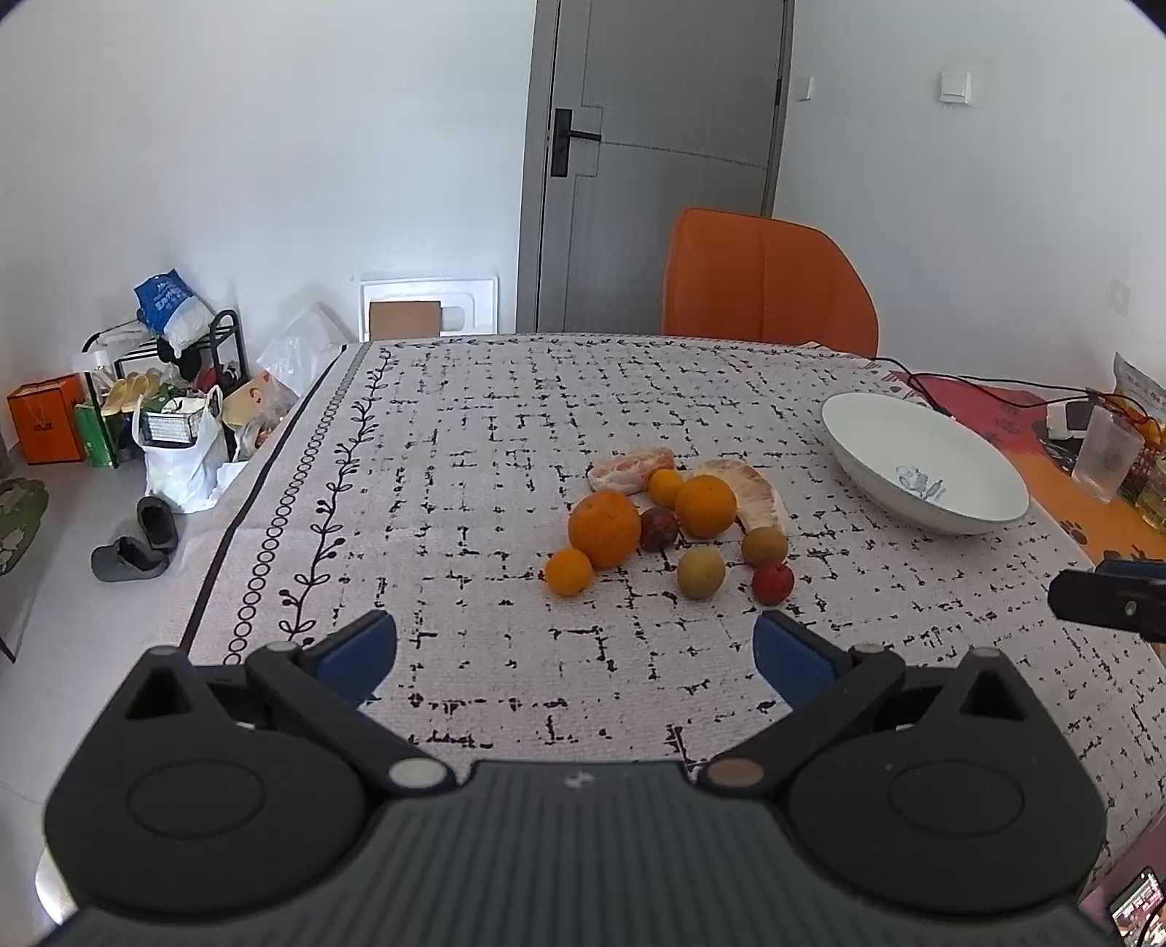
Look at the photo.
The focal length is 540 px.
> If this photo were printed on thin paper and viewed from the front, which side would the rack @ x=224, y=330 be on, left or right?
left
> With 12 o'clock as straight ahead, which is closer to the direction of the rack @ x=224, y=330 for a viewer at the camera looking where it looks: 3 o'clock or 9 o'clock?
9 o'clock
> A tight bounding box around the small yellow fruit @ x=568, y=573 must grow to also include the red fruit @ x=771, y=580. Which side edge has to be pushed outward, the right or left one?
right
